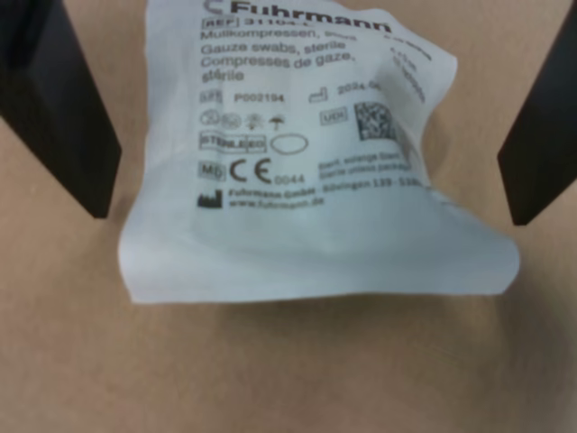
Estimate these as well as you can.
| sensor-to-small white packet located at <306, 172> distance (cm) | 10.2 |
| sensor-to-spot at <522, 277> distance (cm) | 13.3 |
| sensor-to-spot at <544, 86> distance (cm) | 9.9 |
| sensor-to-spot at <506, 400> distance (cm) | 12.0 |
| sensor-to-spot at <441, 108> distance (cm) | 15.2 |
